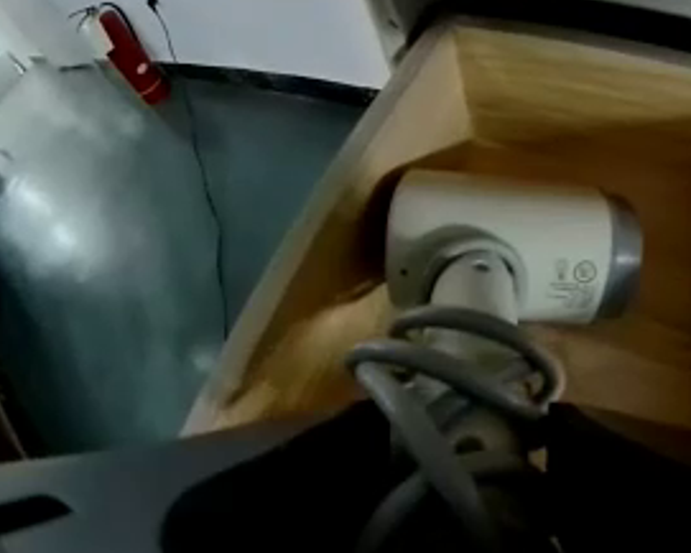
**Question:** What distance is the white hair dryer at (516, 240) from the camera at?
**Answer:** About 129 mm.

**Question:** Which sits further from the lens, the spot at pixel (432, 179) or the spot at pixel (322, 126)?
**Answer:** The spot at pixel (322, 126).

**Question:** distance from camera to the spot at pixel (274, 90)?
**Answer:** About 1354 mm.

